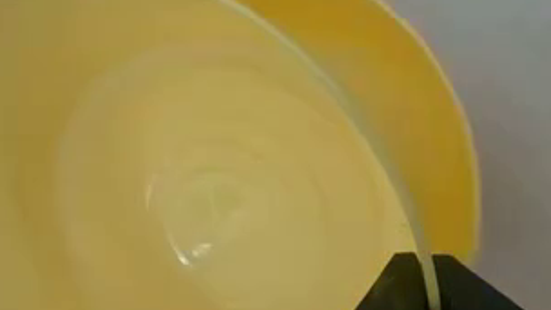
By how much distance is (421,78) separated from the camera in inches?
5.18

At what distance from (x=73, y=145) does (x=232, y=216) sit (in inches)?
1.68

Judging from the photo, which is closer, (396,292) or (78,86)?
(396,292)

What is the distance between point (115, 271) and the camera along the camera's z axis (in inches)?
6.20

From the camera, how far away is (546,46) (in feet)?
0.525

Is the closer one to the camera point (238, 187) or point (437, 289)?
point (437, 289)

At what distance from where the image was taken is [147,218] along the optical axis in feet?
0.512

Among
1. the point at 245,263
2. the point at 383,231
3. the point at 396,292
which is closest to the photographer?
the point at 396,292

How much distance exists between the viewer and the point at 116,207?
15.6 cm

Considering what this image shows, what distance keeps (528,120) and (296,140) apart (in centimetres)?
7.3

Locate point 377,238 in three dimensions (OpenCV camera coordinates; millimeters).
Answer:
(23, 19, 130)

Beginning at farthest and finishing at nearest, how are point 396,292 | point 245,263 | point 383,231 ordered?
point 245,263 > point 383,231 > point 396,292

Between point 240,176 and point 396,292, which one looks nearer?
point 396,292

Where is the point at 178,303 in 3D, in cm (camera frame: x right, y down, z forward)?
(-2.4, 3.8, 15.5)

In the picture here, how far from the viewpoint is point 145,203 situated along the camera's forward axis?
156mm

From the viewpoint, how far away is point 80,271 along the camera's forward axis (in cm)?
15.7

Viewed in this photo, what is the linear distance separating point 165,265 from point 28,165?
41mm

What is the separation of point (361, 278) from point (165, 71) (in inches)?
2.57

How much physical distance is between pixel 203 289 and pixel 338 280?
0.119ft

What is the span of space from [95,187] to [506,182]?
113mm

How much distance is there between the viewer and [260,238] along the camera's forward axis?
147 mm

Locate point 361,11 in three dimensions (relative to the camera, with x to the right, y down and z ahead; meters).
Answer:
(0.020, -0.032, 0.133)

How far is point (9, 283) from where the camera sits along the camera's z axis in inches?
5.92
